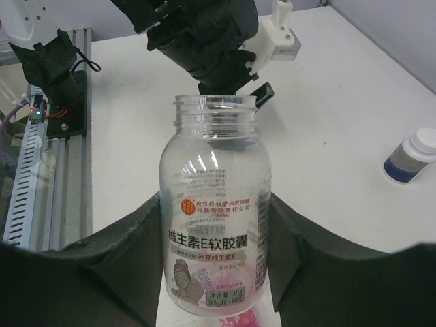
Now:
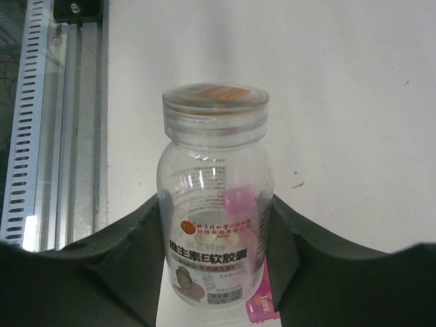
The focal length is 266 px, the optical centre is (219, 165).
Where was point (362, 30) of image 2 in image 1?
[284, 113]
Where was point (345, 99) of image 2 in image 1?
[282, 161]
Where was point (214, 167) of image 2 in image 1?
moved
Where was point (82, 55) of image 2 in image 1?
[70, 159]
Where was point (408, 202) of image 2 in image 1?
[350, 231]
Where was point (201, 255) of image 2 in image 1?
moved
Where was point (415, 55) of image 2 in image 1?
[325, 124]
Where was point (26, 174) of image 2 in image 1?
hidden
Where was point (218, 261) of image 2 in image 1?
moved
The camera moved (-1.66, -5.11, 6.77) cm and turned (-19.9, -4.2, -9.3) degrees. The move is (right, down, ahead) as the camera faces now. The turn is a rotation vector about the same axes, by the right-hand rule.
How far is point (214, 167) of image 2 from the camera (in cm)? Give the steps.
In image 1: it moved, so can't triangulate
Estimated depth: about 9.3 cm
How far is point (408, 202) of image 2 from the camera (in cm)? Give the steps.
In image 1: (350, 231)
Lens distortion: small
With the camera's turn undone = (350, 231) rotated by (19.9, 4.2, 9.3) degrees = (364, 160)
Shift in x = 364 - 408 = -44 px
Pixels from centre = 364 - 219 = 145 px
Depth = (focal length * move right - pixels from centre * move ahead) / shift = (266 * (-1.66) - 145 * 6.77) / (-44) = (-441.56 - 981.65) / (-44) = -1423.21 / (-44) = 32.3 cm
